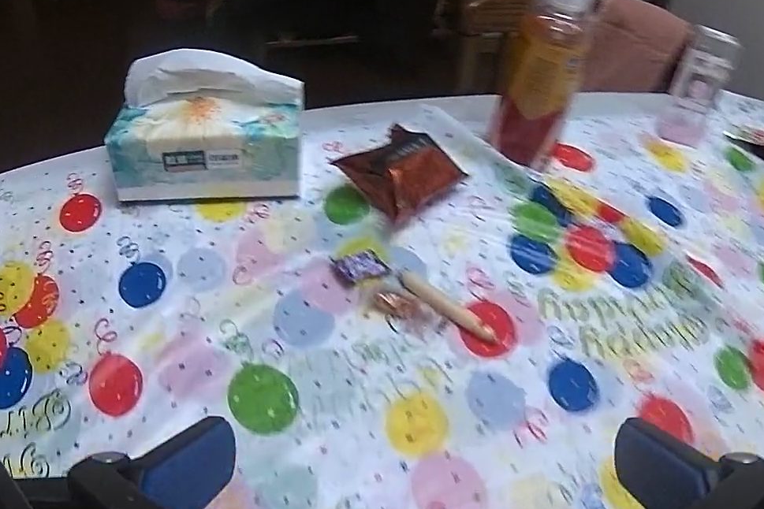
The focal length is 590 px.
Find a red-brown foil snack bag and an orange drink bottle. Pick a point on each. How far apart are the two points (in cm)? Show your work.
Red-brown foil snack bag: at (401, 172), depth ≈ 45.5 cm
Orange drink bottle: at (539, 73), depth ≈ 47.7 cm
Gap across the image ≈ 14.9 cm
Depth gap = 47.7 − 45.5 = 2.2 cm
Straight-line distance = √(gap across the image² + depth gap²) = √(14.9² + 2.2²) = 15.1 cm
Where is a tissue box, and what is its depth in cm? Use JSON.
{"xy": [204, 136], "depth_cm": 41.7}
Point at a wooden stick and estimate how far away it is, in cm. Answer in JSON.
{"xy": [449, 306], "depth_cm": 42.5}
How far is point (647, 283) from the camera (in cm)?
47.9
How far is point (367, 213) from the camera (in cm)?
48.4
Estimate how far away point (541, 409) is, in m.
0.386
